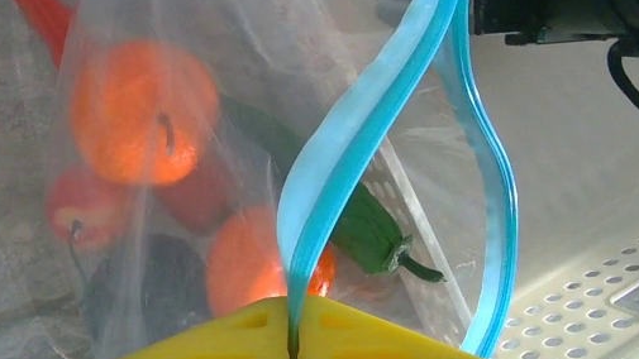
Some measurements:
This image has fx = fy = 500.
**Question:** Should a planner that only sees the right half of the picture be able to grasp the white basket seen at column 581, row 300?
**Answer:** yes

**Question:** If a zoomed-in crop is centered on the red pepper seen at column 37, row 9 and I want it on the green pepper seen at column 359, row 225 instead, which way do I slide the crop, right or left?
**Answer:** right

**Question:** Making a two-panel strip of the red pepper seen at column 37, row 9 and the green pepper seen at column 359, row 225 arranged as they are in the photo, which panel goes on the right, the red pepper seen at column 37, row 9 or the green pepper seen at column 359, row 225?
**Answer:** the green pepper

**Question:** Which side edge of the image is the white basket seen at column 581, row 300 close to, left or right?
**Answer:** right

